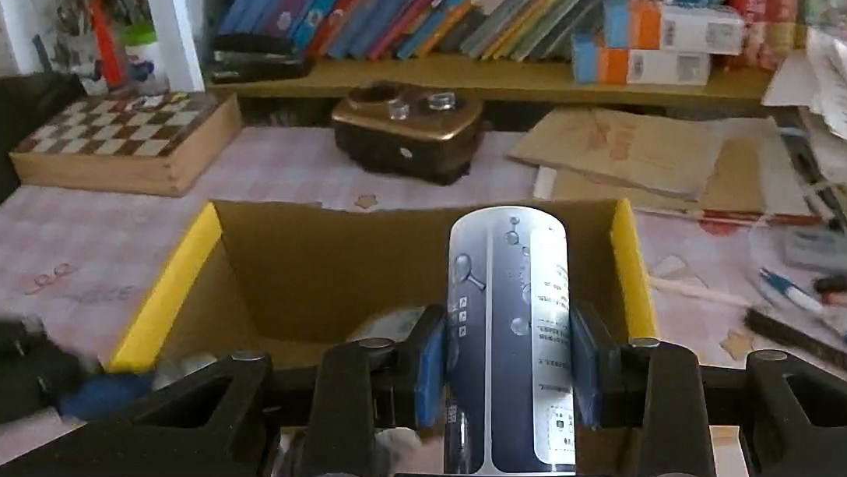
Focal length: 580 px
what move in the camera's directions, left/right, up/down and forward/back, gets the chessboard box at pixel x=127, y=141 to where the white-and-dark-blue printed cylinder bottle at pixel x=512, y=323 is?
A. 40.2cm to the left, 6.9cm up, 39.4cm back B. 40.2cm to the right, 6.9cm down, 39.4cm back C. 40.2cm to the right, 6.9cm up, 39.4cm back D. 40.2cm to the left, 6.9cm down, 39.4cm back
B. 40.2cm to the right, 6.9cm down, 39.4cm back
Taking the brown case at pixel x=407, y=128 as the reference point, is the chessboard box at pixel x=127, y=141 to the right or to the left in the picture?
A. left B. right
A. left
Suppose the brown case at pixel x=407, y=128 doesn't move. Would the white-and-dark-blue printed cylinder bottle at pixel x=512, y=323 have to travel farther from the camera or closer to the camera to reach it?
A. closer B. farther
B. farther
Say whether the brown case at pixel x=407, y=128 appears up or down from the white-and-dark-blue printed cylinder bottle at pixel x=512, y=323 in the image.
A. up B. down
A. up
